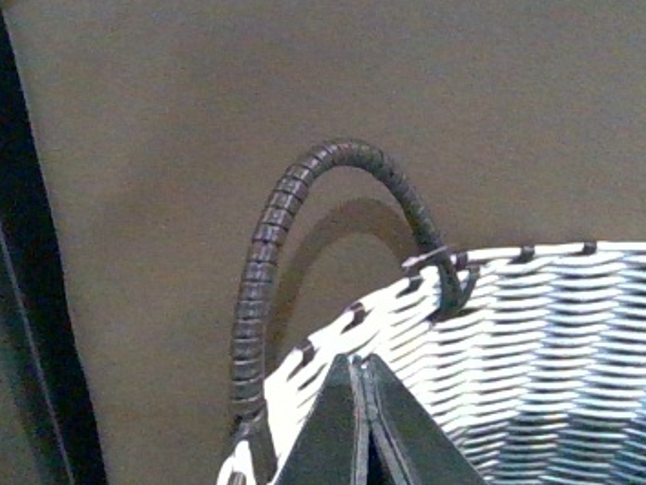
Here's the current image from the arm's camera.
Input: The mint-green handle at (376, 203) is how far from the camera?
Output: Not in this picture.
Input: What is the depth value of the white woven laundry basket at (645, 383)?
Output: 0.419 meters.
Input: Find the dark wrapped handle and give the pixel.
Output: (270, 232)
